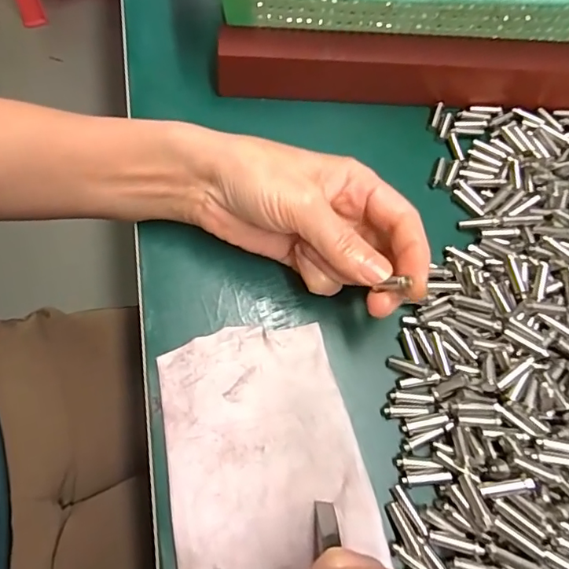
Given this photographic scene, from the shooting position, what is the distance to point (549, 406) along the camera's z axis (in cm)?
25.7

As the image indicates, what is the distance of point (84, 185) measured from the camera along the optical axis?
258 millimetres

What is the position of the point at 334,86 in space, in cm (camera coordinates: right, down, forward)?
(3.2, -13.0, 31.4)

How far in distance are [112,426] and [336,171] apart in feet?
1.001

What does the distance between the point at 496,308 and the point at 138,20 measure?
0.304 m

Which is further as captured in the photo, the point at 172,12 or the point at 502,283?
the point at 172,12

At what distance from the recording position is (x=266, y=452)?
0.244 m

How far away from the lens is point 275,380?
0.255m

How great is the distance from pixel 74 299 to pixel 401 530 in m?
0.431

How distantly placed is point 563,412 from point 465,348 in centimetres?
4.8

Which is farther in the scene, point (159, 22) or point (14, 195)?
point (159, 22)

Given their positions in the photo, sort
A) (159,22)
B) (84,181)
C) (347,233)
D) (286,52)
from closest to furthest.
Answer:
1. (347,233)
2. (84,181)
3. (286,52)
4. (159,22)

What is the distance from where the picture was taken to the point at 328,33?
29.6cm

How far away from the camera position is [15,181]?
0.849 feet

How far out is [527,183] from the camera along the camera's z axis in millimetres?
302

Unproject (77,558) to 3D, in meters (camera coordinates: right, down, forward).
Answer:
(-0.149, 0.191, 0.377)

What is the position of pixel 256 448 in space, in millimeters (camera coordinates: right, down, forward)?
(-14, 73, 244)

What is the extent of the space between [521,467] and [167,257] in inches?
7.47

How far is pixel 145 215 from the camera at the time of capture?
0.264 meters

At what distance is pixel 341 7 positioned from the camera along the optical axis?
0.277 meters

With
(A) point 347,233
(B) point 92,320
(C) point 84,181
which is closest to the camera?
(A) point 347,233

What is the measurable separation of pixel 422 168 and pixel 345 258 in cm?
11.9

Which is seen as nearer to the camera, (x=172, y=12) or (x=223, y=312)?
(x=223, y=312)
